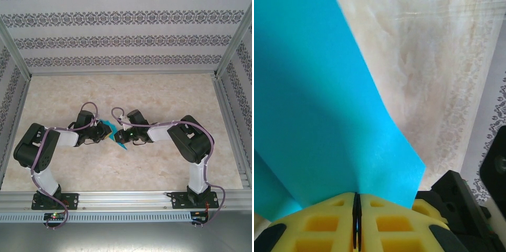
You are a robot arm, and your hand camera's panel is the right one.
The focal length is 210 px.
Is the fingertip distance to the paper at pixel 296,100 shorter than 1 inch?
no
